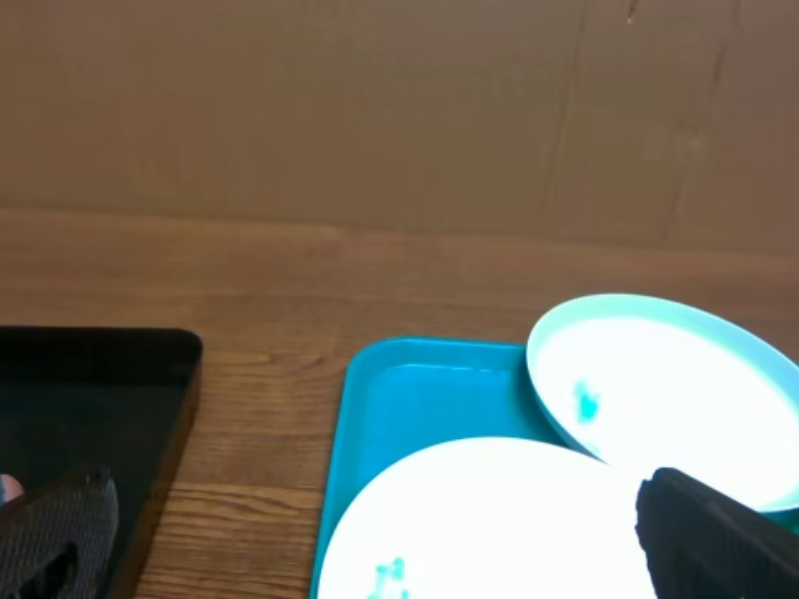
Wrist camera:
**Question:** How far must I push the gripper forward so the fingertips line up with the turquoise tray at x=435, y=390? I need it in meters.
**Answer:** 0.231 meters

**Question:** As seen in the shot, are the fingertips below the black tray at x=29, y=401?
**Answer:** yes

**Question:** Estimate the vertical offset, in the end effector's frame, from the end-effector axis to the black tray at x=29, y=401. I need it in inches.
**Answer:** 5.2 inches down

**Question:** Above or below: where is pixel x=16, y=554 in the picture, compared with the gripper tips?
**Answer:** below

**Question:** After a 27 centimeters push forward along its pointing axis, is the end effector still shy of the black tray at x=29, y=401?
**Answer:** no

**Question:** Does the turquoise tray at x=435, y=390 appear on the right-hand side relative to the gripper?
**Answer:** yes

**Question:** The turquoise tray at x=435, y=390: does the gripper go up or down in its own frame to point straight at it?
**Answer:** down

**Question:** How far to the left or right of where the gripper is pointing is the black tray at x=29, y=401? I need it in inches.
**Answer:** 8.6 inches to the left

